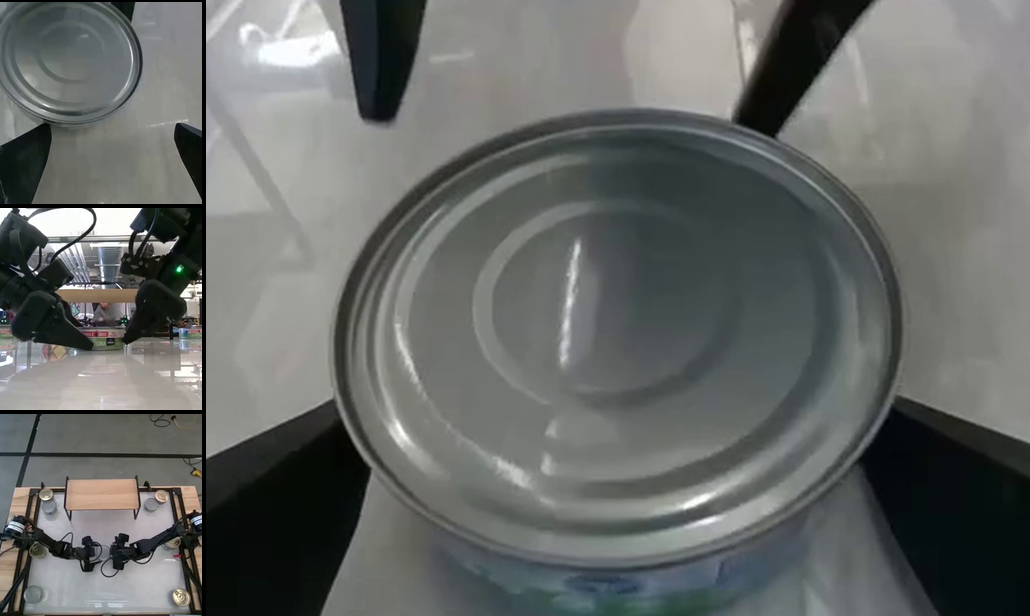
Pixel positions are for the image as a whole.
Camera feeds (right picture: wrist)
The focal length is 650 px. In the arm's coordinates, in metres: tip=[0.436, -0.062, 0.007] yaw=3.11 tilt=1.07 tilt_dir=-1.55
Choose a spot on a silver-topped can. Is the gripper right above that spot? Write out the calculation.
Silver-topped can: at (615, 331)
Spot straight below the gripper: (621, 419)
Gap right in the image ~ 0.000 m
Gap up in the image ~ 0.000 m
Image right, in the arm's axes = (cos(yaw), sin(yaw)) = (cos(3.11), sin(3.11)) = (-1.000, 0.032)
Image up, in the arm's axes = (-sin(yaw), cos(yaw)) = (-0.032, -1.000)
Move = gap right * image right + gap up * image up = 0.000 * (-1.000, 0.032) + 0.000 * (-0.032, -1.000) = (0.000, 0.000) m
Target = tip + move = (0.436, -0.062) + (0.000, 0.000) = (0.436, -0.062) m
Length of the move = sqrt(0.000**2 + 0.000**2) = 0.000 m
Lined up (within 0.02 m)? 0.000 < 0.02, so yes
